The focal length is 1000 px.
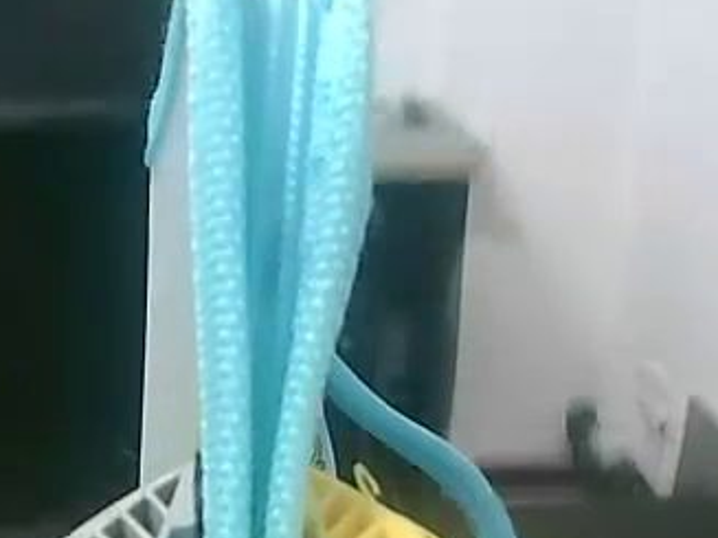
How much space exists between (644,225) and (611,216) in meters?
0.058

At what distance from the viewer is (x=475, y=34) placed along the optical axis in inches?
61.13

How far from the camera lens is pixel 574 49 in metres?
1.569

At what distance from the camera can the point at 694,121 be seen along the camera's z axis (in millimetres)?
1441

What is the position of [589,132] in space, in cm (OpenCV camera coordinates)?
(35.9, -21.0, 159.3)

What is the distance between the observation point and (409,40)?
5.065 feet

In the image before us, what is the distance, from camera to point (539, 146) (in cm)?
159.1

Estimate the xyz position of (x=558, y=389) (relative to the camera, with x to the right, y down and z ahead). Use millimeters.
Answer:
(331, 200, 1653)

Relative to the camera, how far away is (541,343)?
1638mm

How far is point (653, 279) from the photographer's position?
61.10 inches

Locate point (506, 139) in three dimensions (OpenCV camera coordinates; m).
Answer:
(0.228, -0.200, 1.584)

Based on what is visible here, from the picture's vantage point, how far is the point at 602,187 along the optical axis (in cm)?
160.9

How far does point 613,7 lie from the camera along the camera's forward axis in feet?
5.124
